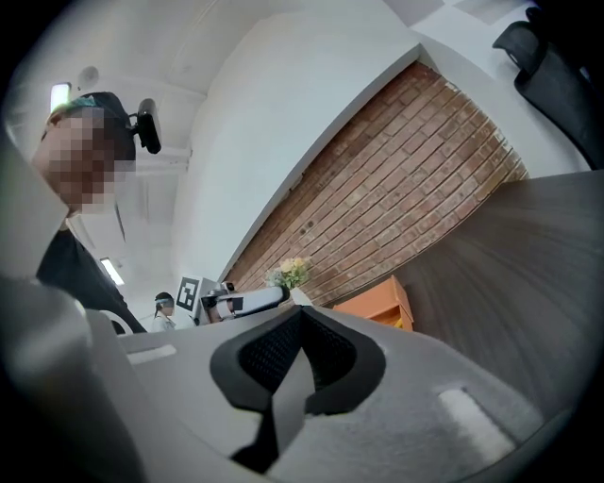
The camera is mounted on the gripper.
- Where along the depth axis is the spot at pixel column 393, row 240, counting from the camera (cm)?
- 59.2 centimetres
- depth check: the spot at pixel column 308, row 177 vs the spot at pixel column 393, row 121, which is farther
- The spot at pixel column 308, row 177
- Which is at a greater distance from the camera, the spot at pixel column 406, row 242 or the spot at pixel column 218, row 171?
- The spot at pixel column 218, row 171
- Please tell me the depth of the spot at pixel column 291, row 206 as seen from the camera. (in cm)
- 84.3 centimetres
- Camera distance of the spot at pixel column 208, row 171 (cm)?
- 106.6 centimetres
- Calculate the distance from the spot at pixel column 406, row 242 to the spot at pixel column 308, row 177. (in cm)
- 58.8 centimetres
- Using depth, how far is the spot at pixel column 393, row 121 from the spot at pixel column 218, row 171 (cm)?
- 118.3 centimetres
